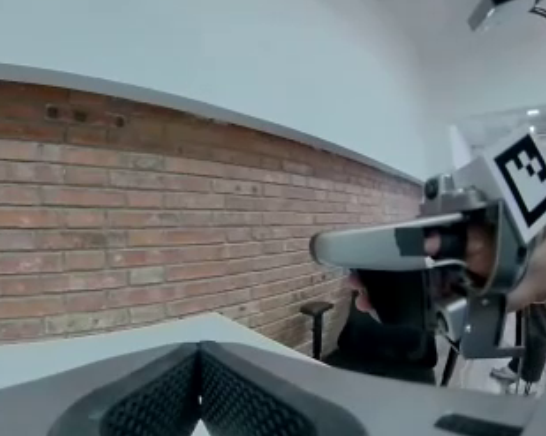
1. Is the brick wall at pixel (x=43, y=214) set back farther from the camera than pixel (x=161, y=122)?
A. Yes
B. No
B
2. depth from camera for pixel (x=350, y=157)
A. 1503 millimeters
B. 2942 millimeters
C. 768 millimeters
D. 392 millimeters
A
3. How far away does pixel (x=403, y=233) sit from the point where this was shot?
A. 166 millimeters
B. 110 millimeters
A
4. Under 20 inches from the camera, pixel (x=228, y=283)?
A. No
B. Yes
A
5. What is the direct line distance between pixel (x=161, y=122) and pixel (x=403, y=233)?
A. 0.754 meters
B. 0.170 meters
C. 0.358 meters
A
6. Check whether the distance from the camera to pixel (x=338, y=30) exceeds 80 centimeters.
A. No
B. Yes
B
